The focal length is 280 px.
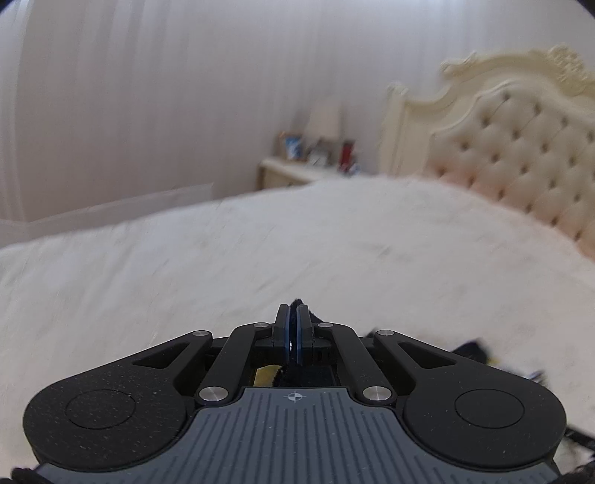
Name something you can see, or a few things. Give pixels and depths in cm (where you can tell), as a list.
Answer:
- bedside table (286, 173): 133.2 cm
- garment (298, 302)
- red bottle (348, 155): 140.3 cm
- cream tufted headboard (521, 156): 83.9 cm

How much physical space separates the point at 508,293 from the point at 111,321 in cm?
75.7

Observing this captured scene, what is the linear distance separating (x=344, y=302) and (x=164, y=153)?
1.02m

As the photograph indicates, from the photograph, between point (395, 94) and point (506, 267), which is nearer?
point (506, 267)

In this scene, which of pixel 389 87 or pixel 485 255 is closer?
pixel 485 255

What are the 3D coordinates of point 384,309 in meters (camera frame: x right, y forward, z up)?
(0.139, 0.401, -0.091)

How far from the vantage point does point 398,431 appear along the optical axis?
1.84 inches

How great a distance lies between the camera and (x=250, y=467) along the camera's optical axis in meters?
0.04

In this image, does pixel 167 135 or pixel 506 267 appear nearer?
pixel 506 267

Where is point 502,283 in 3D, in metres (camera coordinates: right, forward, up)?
(0.503, 0.527, -0.081)

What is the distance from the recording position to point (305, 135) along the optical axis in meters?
1.47

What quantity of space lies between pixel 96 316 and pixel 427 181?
1.09 metres

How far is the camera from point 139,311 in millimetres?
315

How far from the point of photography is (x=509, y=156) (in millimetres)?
877

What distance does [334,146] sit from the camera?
1.45 m

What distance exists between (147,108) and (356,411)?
46.97 inches

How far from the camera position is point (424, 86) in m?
1.10

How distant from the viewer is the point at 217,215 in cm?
57.5
